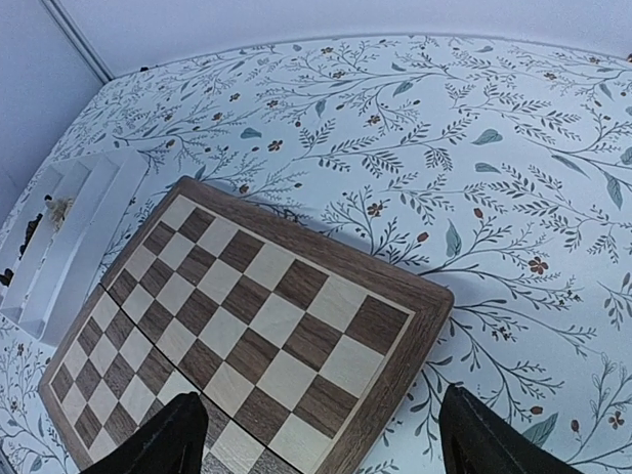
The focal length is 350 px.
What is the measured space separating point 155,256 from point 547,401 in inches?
13.03

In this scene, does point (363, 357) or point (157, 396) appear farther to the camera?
point (157, 396)

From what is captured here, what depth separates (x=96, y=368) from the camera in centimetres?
25.1

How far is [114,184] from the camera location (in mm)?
367

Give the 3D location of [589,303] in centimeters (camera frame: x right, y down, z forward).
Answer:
(19.3, 4.8, 19.2)

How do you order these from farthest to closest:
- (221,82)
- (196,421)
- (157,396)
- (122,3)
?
(122,3)
(221,82)
(157,396)
(196,421)

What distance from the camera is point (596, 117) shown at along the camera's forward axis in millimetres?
264

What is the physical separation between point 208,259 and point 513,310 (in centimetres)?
23.5

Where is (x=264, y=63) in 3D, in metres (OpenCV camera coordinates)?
(-0.076, -0.257, 0.474)

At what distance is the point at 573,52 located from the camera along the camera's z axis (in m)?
0.320

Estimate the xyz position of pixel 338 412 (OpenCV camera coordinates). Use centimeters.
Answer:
(1.3, 10.3, 18.8)

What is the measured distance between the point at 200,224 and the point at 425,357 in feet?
0.707

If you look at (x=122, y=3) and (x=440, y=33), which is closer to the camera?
(x=440, y=33)

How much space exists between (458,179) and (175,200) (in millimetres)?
265

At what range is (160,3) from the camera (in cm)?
51.1

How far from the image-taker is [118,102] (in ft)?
1.950

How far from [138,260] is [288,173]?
0.548 feet

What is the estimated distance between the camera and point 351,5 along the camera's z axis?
0.435 m

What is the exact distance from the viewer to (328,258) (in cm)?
24.5

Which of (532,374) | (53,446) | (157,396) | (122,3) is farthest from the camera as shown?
(122,3)

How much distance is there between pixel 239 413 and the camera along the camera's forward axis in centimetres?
20.3

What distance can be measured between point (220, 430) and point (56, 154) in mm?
691

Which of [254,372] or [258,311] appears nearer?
[254,372]
